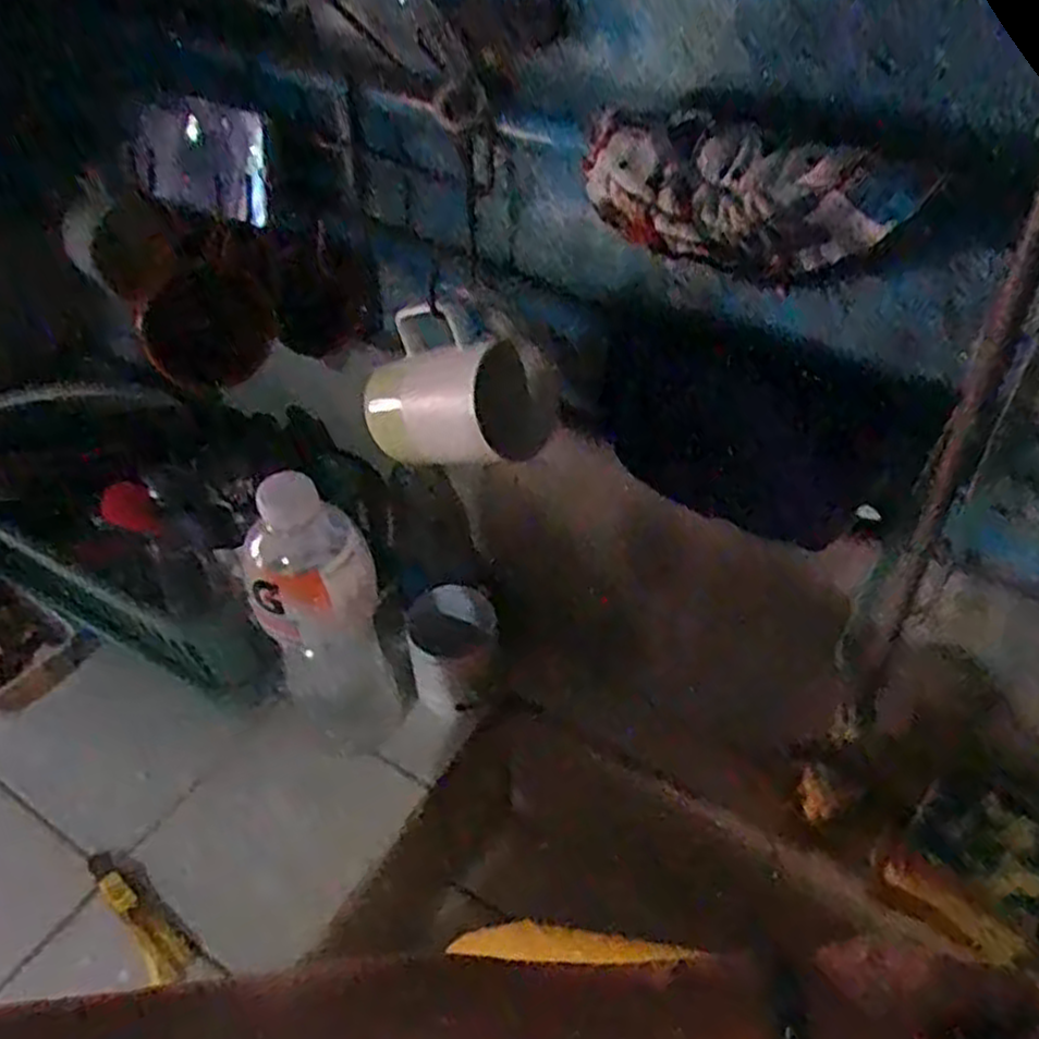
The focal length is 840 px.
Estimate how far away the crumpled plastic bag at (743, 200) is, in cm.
38.9
